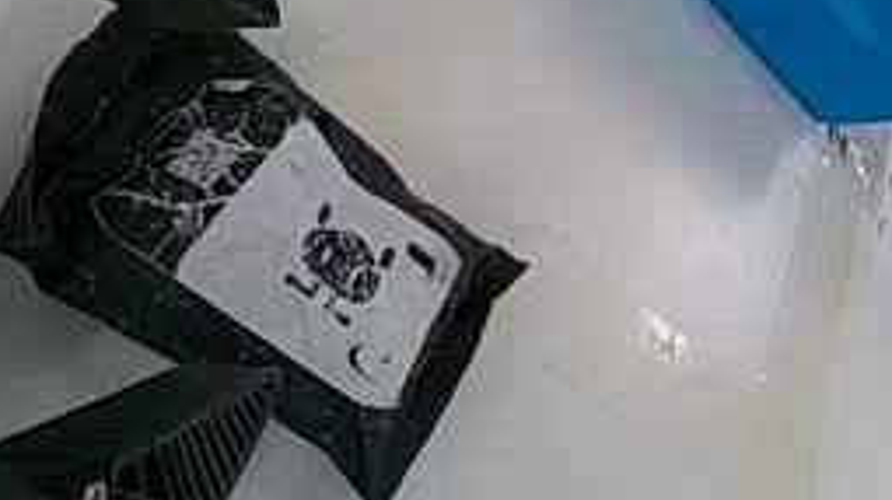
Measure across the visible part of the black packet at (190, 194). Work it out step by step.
Real span ≈ 12.9 cm
Edges: (43, 99), (463, 371)
Apparent span = √((463 - 43)² + (371 - 99)²) = 500 px
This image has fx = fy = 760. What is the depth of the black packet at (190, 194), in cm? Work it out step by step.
Depth = focal length · real span / apparent span = 760 · 12.9 / 500 = 19.6 cm
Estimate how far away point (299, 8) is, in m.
0.247
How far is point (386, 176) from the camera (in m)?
0.223
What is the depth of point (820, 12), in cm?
34.8
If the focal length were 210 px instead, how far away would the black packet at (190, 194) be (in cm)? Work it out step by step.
Depth = focal length · real span / apparent span = 210 · 12.9 / 500 = 5.4 cm
